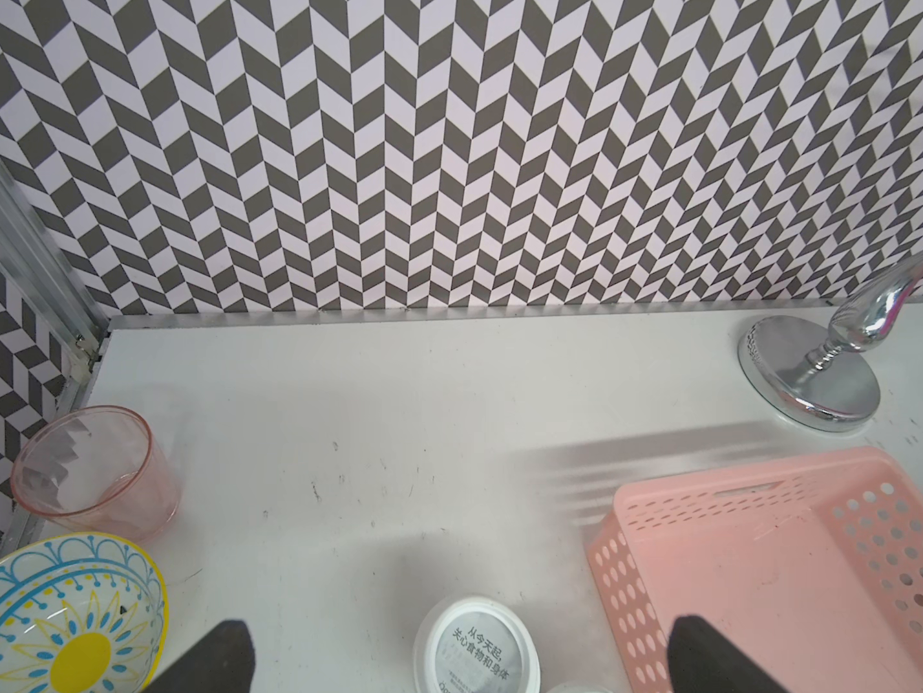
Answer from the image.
The left/right displacement of the patterned bowl at (37, 649) relative to the tool tip is twenty-four centimetres left.
Relative to the end effector, the basket at (808, 552) falls on the right.
The along-axis distance from the fingertips to the cup at (75, 461) works out to nineteen centimetres.
The gripper's remaining advance to be level with the patterned bowl at (37, 649) is ten centimetres.
To grasp the cup at (75, 461), the jaws have to slide left.
The along-axis distance from the fingertips to the basket at (808, 552) works out to twenty-one centimetres.
